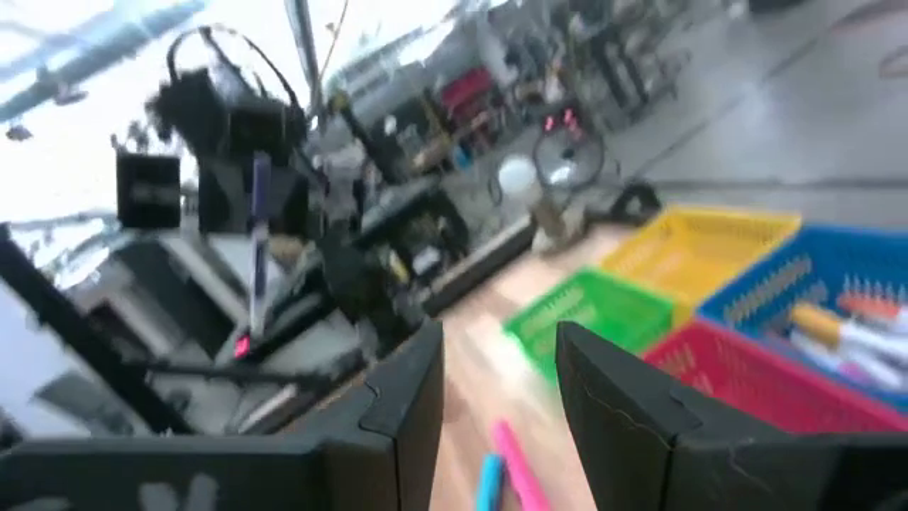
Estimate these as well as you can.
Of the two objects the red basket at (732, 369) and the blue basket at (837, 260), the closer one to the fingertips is the red basket.
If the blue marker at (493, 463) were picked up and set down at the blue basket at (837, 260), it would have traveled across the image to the right.
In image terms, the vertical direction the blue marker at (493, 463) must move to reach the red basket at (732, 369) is up.
